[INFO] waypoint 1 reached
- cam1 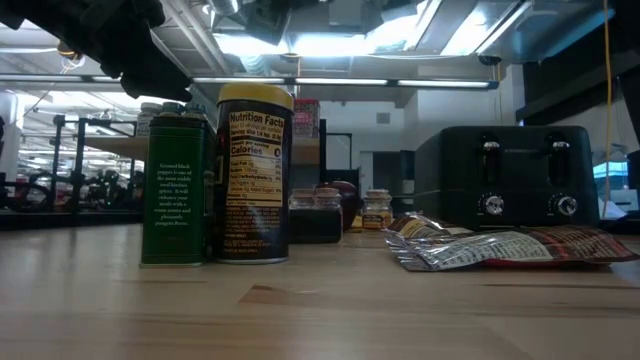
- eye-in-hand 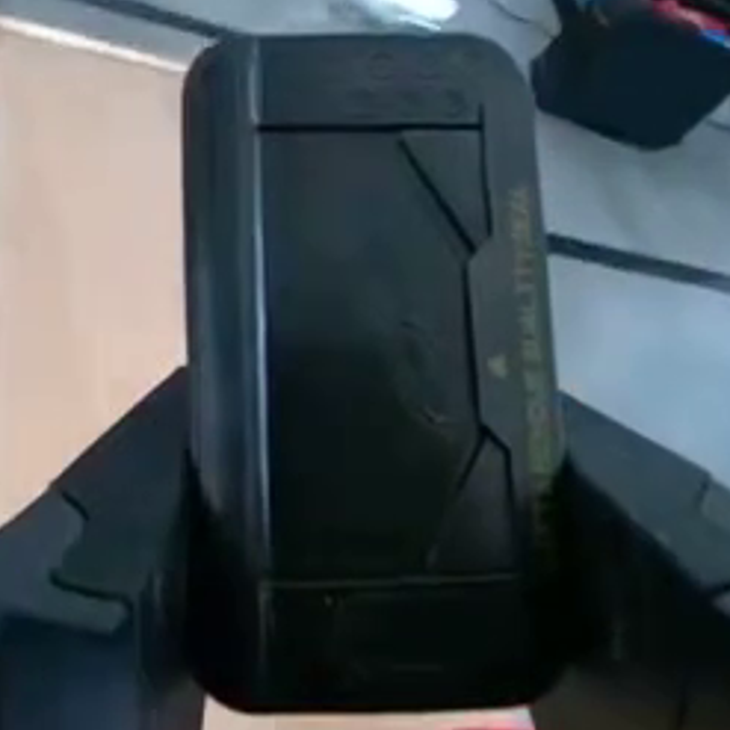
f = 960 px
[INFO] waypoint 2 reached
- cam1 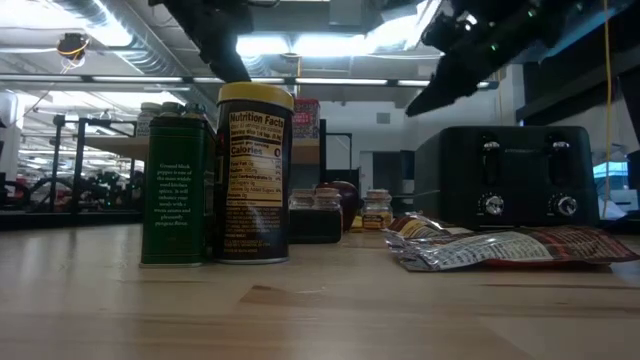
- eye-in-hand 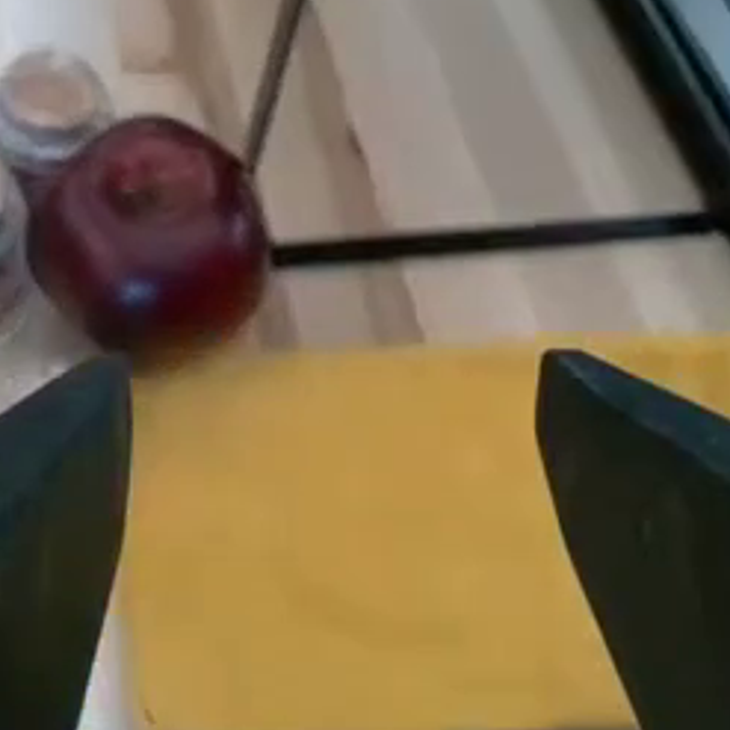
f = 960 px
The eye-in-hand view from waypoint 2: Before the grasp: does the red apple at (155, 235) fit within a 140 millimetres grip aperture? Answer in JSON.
{"value": true}
